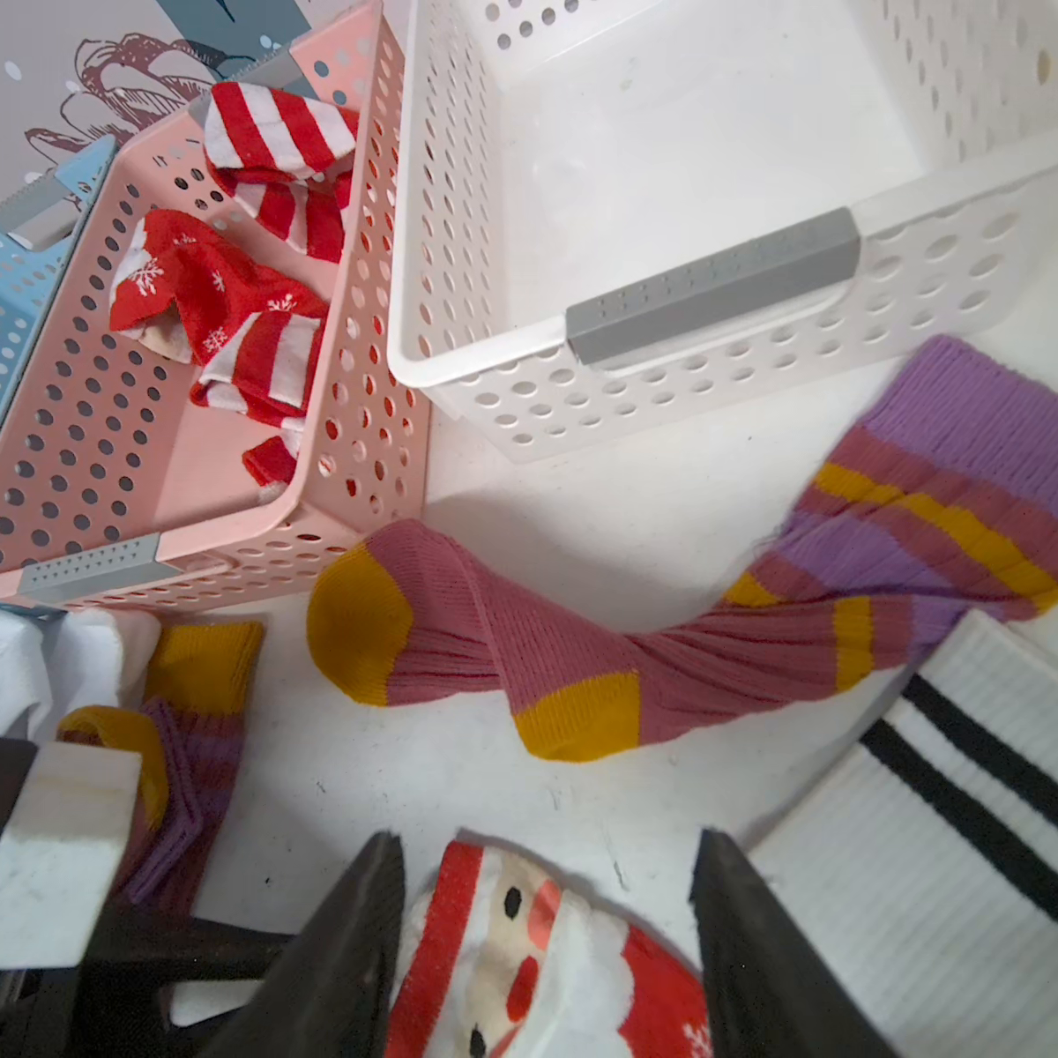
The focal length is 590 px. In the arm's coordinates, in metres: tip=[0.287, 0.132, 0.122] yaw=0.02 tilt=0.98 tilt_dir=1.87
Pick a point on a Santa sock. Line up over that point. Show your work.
Santa sock: pixel (531, 975)
Spot straight below the gripper: (680, 853)
Offset right in the image ≈ -0.048 m
Offset up in the image ≈ -0.032 m
Image right, in the arm's axes = (cos(yaw), sin(yaw)) = (cos(0.02), sin(0.02)) = (1.000, 0.020)
Image up, in the arm's axes = (-sin(yaw), cos(yaw)) = (-0.020, 1.000)
Move = offset right × image right + offset up × image up = -0.048 × (1.000, 0.020) + (-0.032) × (-0.020, 1.000) = (-0.047, -0.033) m
New position = tip + move = (0.287, 0.132) + (-0.047, -0.033) = (0.240, 0.099) m
Length of the move = √((-0.047)² + (-0.033)²) = 0.057 m
Lined up to begin with (within 0.02 m)? 0.057 ≥ 0.02, so no
